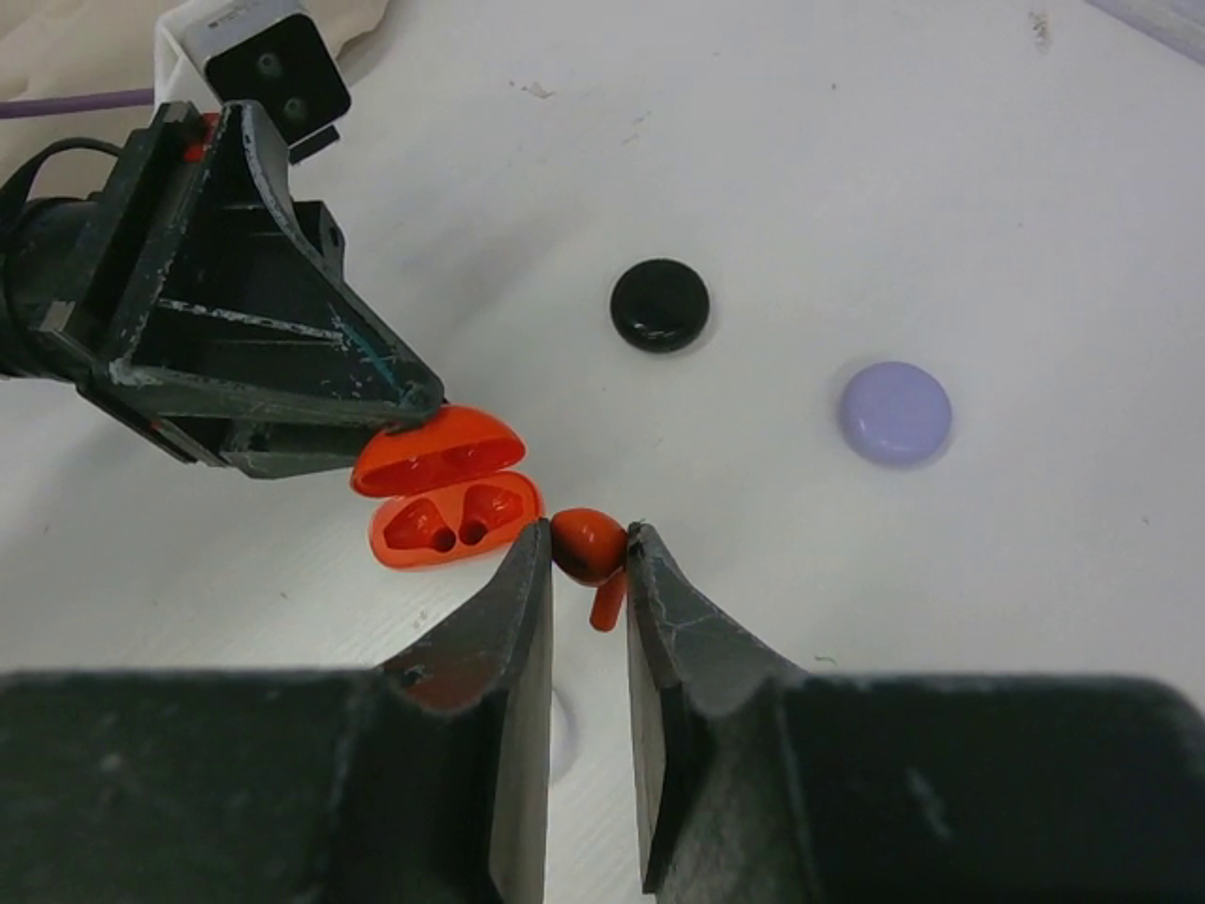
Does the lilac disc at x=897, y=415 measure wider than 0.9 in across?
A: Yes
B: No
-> A: Yes
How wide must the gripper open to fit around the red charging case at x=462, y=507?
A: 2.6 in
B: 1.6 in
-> B: 1.6 in
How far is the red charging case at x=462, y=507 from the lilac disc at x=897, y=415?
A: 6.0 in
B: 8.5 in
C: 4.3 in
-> B: 8.5 in
